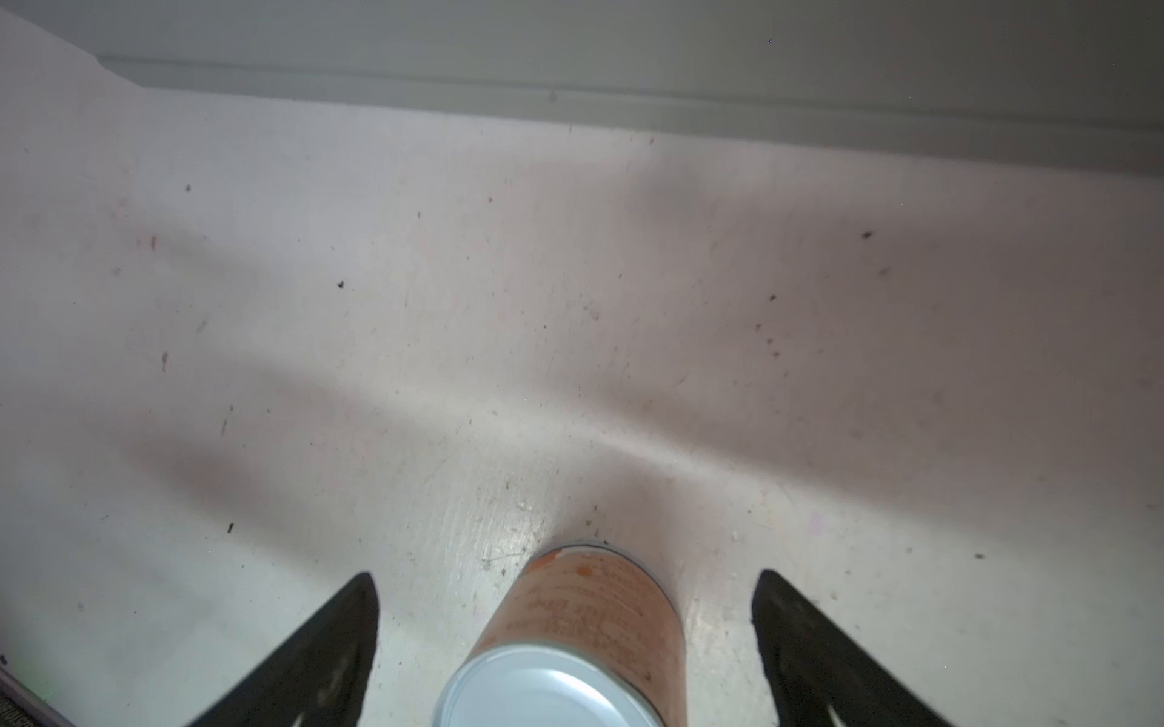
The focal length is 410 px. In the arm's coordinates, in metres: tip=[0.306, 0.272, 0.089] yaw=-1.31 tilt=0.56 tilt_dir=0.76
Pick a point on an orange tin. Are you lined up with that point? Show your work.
Orange tin: pixel (592, 623)
Spot straight below the gripper: (606, 495)
Gap right in the picture ≈ 0.003 m
Gap up in the picture ≈ -0.023 m
Picture right, in the arm's axes = (cos(yaw), sin(yaw)) = (cos(-1.31), sin(-1.31)) = (0.258, -0.966)
Picture up, in the arm's axes = (-sin(yaw), cos(yaw)) = (0.966, 0.258)
Move = gap right * picture right + gap up * picture up = 0.003 * (0.258, -0.966) + (-0.023) * (0.966, 0.258) = (-0.021, -0.009) m
Goal = tip + move = (0.306, 0.272) + (-0.021, -0.009) = (0.285, 0.263) m
Length of the move = sqrt((-0.021)^2 + (-0.009)^2) = 0.023 m
Lined up (within 0.02 m)? 0.023 >= 0.02, so no
